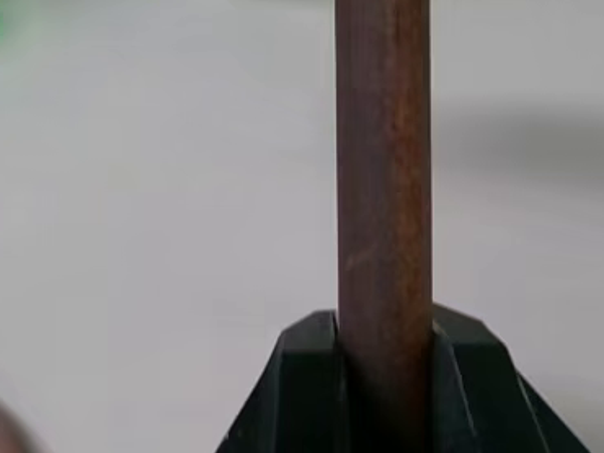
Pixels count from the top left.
[INFO] sensor-to-spot at pixel (373, 77) distance: 8 cm
[INFO] the spot at pixel (346, 46) / the spot at pixel (487, 393) distance: 5 cm
[INFO] distance from the spot at pixel (361, 171) to the spot at pixel (373, 77): 1 cm
[INFO] sensor-to-spot at pixel (490, 351) distance: 7 cm
[INFO] Euclidean the spot at pixel (363, 46)–the spot at pixel (247, 424): 5 cm
[INFO] depth of the spot at pixel (361, 171): 8 cm
[INFO] camera depth of the spot at pixel (487, 393): 7 cm
